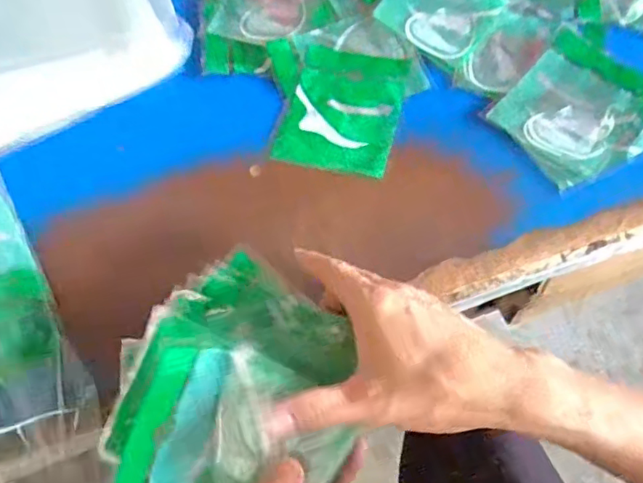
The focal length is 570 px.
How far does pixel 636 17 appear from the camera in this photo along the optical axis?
565 mm

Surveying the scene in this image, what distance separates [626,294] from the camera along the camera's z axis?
43.94 inches

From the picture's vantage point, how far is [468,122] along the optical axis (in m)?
0.50

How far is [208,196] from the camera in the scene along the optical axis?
480mm

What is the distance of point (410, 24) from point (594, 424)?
1.327 ft

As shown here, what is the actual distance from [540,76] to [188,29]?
0.34 metres

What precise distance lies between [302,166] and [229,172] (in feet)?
0.21

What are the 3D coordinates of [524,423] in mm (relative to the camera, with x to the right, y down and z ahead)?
(104, 94, 288)

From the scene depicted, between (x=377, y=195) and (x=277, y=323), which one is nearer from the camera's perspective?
(x=277, y=323)

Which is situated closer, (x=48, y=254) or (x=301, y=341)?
(x=301, y=341)

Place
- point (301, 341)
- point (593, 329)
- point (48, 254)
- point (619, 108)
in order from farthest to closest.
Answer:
point (593, 329), point (619, 108), point (48, 254), point (301, 341)

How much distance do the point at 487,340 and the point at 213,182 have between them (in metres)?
0.27

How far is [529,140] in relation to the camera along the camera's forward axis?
48.5 centimetres

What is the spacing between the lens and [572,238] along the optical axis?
1.465 feet

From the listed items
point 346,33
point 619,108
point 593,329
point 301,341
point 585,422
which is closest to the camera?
point 585,422

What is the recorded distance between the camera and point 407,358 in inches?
12.03

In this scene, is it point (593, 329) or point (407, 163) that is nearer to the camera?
point (407, 163)

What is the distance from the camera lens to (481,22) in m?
0.55

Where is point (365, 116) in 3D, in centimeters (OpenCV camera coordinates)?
(3.9, -11.2, 51.0)

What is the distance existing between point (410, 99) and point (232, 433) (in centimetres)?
32.7

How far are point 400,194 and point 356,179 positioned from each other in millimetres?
40

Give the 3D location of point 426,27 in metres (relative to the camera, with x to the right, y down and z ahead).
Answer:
(0.102, -0.208, 0.547)

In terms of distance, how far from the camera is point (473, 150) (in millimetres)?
480
